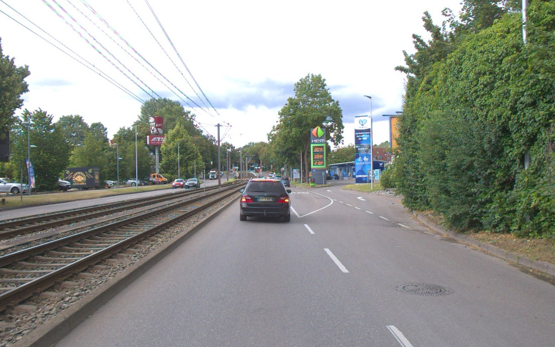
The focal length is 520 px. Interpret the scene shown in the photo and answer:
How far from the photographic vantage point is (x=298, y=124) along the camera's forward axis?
7424cm

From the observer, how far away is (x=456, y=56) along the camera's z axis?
47.3 feet

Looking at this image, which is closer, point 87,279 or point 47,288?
point 47,288

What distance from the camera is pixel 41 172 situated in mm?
52105

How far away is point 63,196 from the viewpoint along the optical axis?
4422cm

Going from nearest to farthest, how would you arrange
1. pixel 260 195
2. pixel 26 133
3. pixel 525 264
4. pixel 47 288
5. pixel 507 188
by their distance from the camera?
pixel 47 288, pixel 525 264, pixel 507 188, pixel 260 195, pixel 26 133

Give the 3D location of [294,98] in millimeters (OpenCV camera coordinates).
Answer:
(2481, -10206, 73988)

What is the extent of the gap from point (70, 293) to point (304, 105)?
74.3 metres

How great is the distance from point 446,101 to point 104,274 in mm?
9891

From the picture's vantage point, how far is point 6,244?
1109 centimetres

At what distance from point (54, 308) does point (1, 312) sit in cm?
53

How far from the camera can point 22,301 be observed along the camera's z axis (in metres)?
6.03

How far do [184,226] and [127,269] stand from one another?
721cm

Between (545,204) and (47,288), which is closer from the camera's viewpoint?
(47,288)

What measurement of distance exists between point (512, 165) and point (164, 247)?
25.9 feet

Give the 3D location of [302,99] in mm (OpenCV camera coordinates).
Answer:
(3642, -10106, 73530)

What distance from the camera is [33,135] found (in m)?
50.5

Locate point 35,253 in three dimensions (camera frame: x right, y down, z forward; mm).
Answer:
(-4579, 1448, 9791)

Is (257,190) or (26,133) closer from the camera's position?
(257,190)

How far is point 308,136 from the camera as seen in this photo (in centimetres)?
7601

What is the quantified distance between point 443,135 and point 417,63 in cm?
977

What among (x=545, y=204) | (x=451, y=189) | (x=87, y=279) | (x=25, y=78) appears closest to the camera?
(x=87, y=279)

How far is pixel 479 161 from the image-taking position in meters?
12.0
